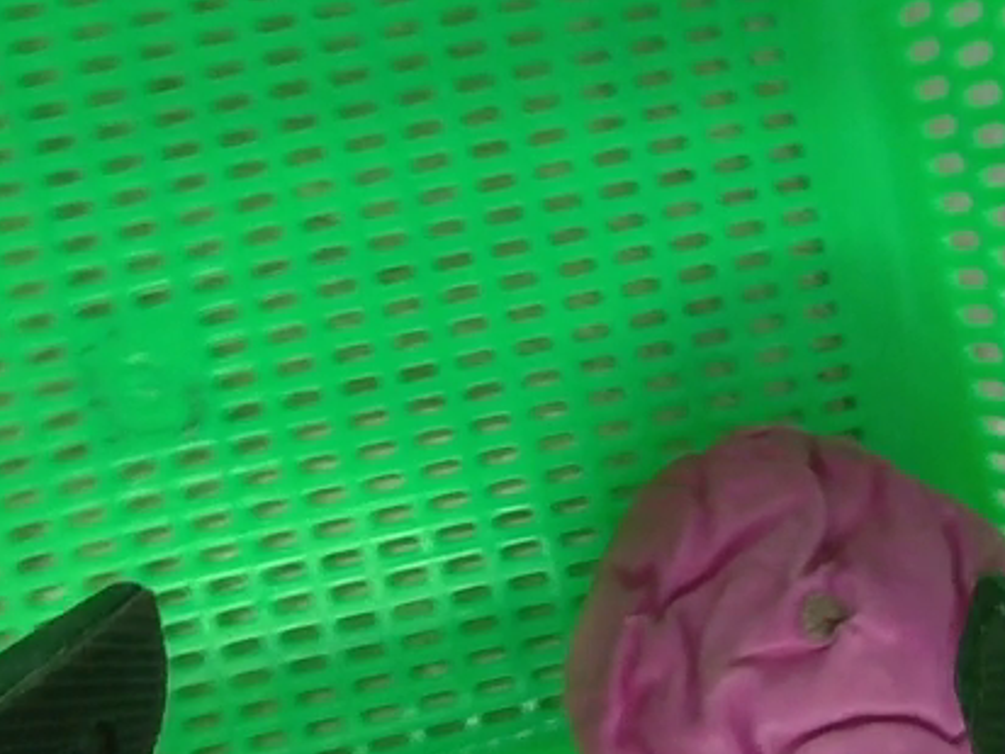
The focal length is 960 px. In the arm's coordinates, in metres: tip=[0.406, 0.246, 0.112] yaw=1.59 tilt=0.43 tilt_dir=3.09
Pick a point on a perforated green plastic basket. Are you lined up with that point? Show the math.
Perforated green plastic basket: pixel (363, 190)
Where the gripper would land: (541, 450)
Gap right in the image: about -0.035 m
Gap up in the image: about 0.052 m
Image right, in the arm's axes = (cos(yaw), sin(yaw)) = (cos(1.59), sin(1.59)) = (-0.019, 1.000)
Image up, in the arm's axes = (-sin(yaw), cos(yaw)) = (-1.000, -0.019)
Move = gap right * image right + gap up * image up = -0.035 * (-0.019, 1.000) + 0.052 * (-1.000, -0.019) = (-0.051, -0.036) m
Target = tip + move = (0.406, 0.246) + (-0.051, -0.036) = (0.355, 0.210) m
Length of the move = sqrt((-0.051)^2 + (-0.036)^2) = 0.062 m
Lined up (within 0.02 m)? 0.062 >= 0.02, so no
